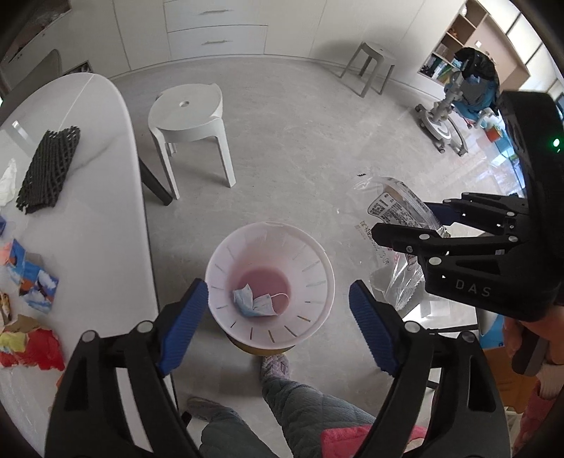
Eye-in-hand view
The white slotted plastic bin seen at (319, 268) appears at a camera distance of 18.5 inches.
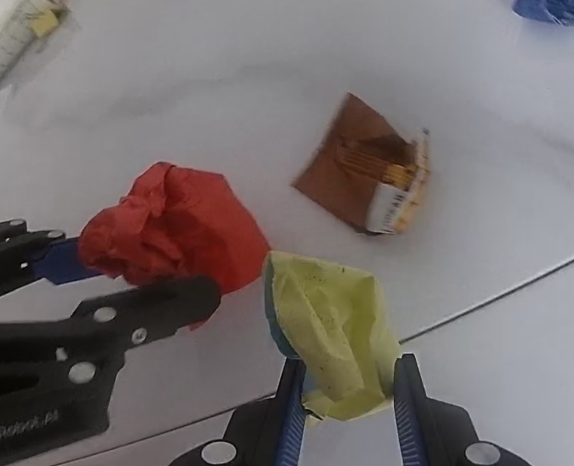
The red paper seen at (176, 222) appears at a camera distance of 7.0 inches.
